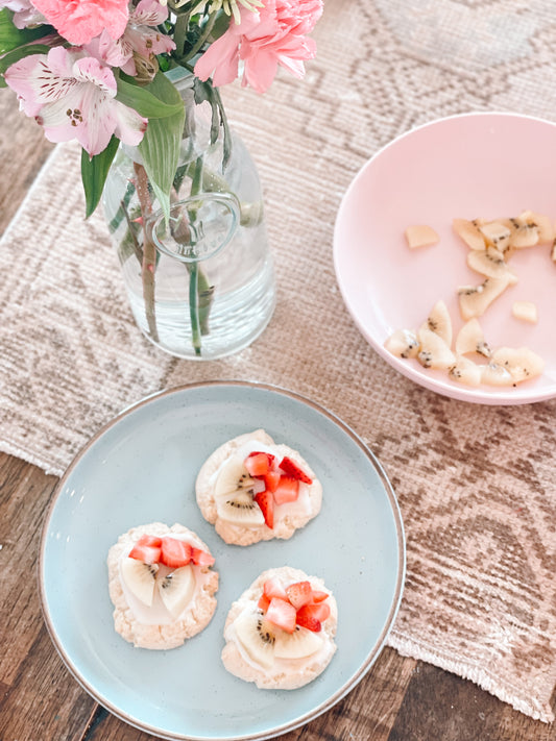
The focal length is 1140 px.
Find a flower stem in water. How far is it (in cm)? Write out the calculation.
Position in the image: (146, 250)
Edges: (142, 165), (154, 340)
Apparent span = sqrt((154 - 142)^2 + (340 - 165)^2) = 175 px
Real span ≈ 9.5 cm
Depth = focal length * real span / apparent span = 1140 * 9.5 / 175 = 61.9 cm
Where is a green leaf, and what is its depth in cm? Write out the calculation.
Position in the image: (163, 142)
Edges: (163, 74), (166, 217)
Apparent span = sqrt((166 - 163)^2 + (217 - 74)^2) = 143 px
Real span ≈ 6.4 cm
Depth = focal length * real span / apparent span = 1140 * 6.4 / 143 = 51.0 cm
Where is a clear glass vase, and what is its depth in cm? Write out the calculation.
Position in the image: (195, 243)
Edges: (170, 74), (208, 357)
Apparent span = sqrt((208 - 170)^2 + (357 - 74)^2) = 286 px
Real span ≈ 16.0 cm
Depth = focal length * real span / apparent span = 1140 * 16.0 / 286 = 63.8 cm
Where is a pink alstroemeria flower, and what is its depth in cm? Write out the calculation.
Position in the image: (74, 99)
Edges: (15, 64), (141, 139)
Apparent span = sqrt((141 - 15)^2 + (139 - 64)^2) = 147 px
Real span ≈ 6.3 cm
Depth = focal length * real span / apparent span = 1140 * 6.3 / 147 = 48.9 cm
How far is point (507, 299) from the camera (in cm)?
73.4
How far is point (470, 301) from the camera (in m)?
0.72
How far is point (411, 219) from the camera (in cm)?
75.4
